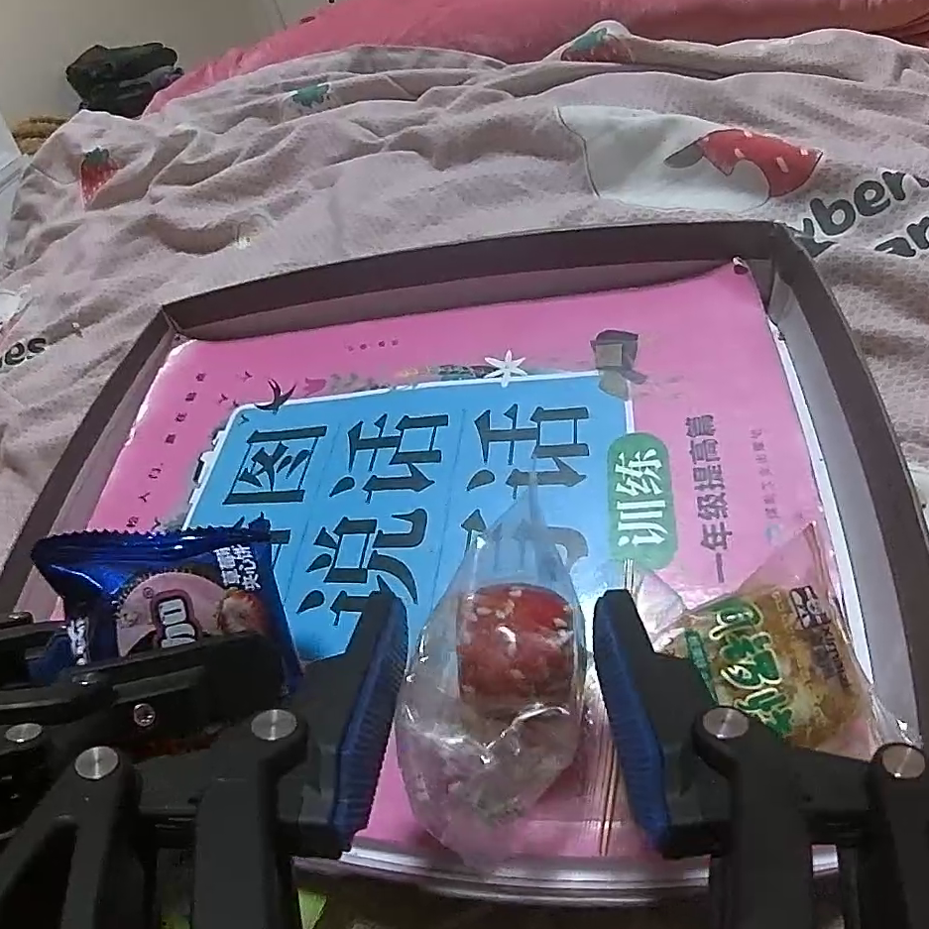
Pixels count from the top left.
**If the blue snack packet at [134, 591] stays put and the red ball snack is nudged so they touch, which way is the red ball snack nudged, left or right, as the camera sees it?
Options: left | right**
left

**Should a person facing the camera turn right to look at the blue snack packet at [134, 591]?
Options: no | yes**
yes

